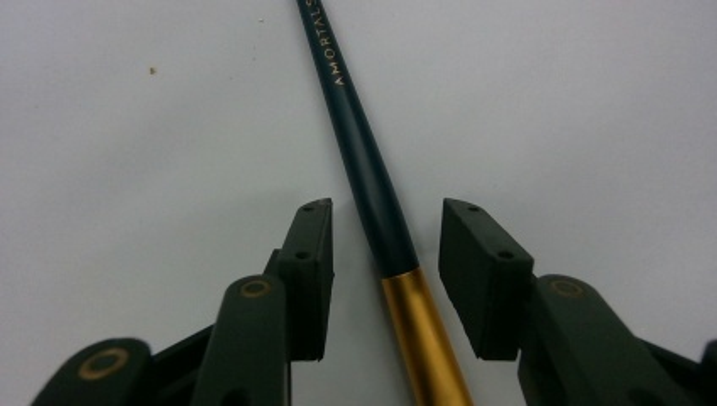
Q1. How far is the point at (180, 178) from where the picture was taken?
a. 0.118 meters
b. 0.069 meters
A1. a

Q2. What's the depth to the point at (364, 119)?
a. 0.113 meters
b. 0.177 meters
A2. a

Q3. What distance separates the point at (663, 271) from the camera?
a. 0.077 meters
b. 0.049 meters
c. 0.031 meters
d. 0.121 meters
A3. d

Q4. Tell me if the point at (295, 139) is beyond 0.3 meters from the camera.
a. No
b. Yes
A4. a

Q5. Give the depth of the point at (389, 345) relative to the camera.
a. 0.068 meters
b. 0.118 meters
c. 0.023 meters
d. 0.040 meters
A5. b

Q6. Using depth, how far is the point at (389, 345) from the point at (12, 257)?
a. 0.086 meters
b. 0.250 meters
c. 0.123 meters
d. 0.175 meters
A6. c

